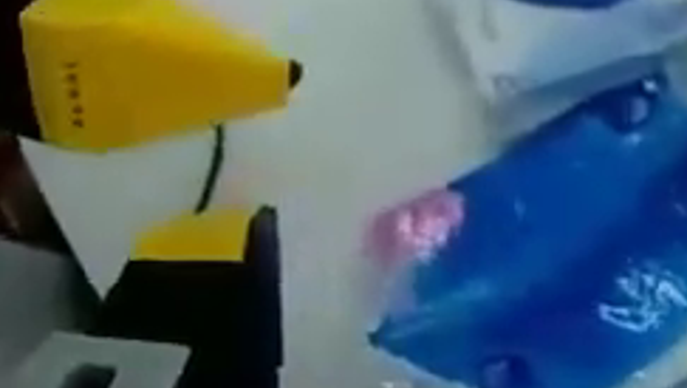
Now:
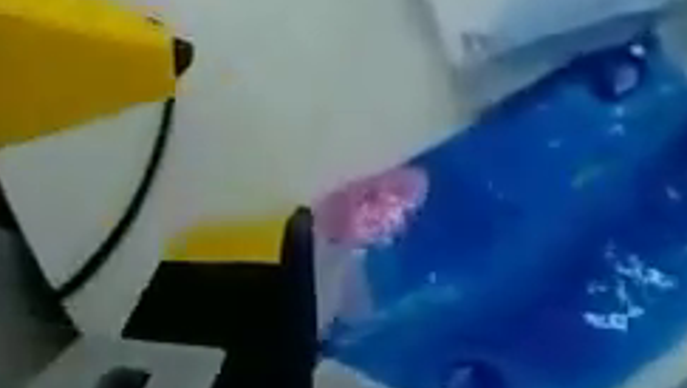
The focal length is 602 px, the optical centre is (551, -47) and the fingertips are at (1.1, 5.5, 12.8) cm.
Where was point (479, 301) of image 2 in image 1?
[510, 302]
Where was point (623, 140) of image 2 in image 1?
[636, 162]
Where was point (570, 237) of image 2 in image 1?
[590, 246]
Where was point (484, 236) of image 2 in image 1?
[514, 246]
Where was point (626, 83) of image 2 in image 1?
[639, 114]
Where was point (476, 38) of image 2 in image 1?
[505, 79]
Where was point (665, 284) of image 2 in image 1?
[676, 285]
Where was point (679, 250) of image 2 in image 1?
out of view
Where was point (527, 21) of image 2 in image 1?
[550, 63]
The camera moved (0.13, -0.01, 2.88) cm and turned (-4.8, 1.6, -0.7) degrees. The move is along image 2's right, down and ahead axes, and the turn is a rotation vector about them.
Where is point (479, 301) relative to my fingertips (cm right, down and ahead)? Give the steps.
In image 1: (510, 302)
Lens distortion: large, but it has little effect on this depth
Without the rotation = (510, 302) rotated by (4.8, -1.6, 0.7) degrees = (491, 238)
Shift in y = 238 - 301 = -63 px
Pixels from centre = 238 - (-47) = 285 px
Depth = (focal length * move down - pixels from centre * move ahead) / shift = (602 * (-0.01) - 285 * 2.88) / (-63) = (-6.02 - 820.8) / (-63) = -826.82 / (-63) = 13.1 cm
Right of the camera: about -1.8 cm
Down from the camera: about 8.7 cm
From the fingertips = (right, down, depth) - fingertips = (-1.8, 8.7, 13.1) - (1.1, 5.5, 12.8) = (-2.9, 3.2, 0.3) cm
Is that point where the fingertips would close? no
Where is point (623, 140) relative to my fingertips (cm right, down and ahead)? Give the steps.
In image 1: (636, 162)
Lens distortion: too large to triangulate
Depth: about 16.8 cm
Right of the camera: about 2.1 cm
Down from the camera: about 5.4 cm
From the fingertips = (right, down, depth) - fingertips = (2.1, 5.4, 16.8) - (1.1, 5.5, 12.8) = (1.0, -0.1, 4.0) cm
Is that point where the fingertips would close? no
